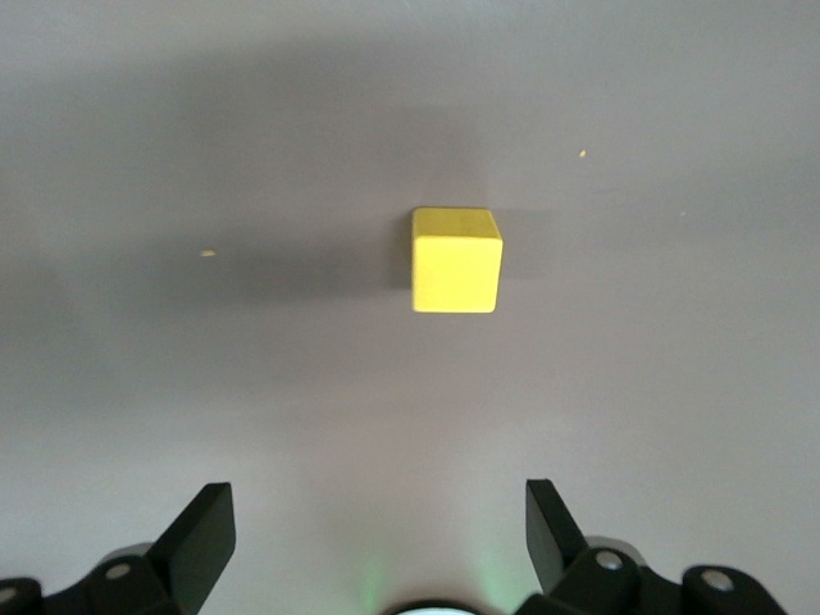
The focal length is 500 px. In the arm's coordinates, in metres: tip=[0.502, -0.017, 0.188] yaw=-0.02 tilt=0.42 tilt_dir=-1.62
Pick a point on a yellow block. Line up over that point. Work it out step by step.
Yellow block: at (456, 240)
Going straight down, the gripper lands at: (396, 251)
Error right in the picture ≈ 0.034 m
Error up in the picture ≈ 0.032 m
Picture right, in the arm's axes = (cos(yaw), sin(yaw)) = (cos(-0.02), sin(-0.02)) = (1.000, -0.020)
Picture up, in the arm's axes = (-sin(yaw), cos(yaw)) = (0.020, 1.000)
Move = error right × picture right + error up × picture up = 0.034 × (1.000, -0.020) + 0.032 × (0.020, 1.000) = (0.035, 0.031) m
Goal = tip + move = (0.502, -0.017) + (0.035, 0.031) = (0.537, 0.014) m
Length of the move = √(0.035² + 0.031²) = 0.047 m
Lined up already (within 0.02 m)? 0.047 ≥ 0.02, so no
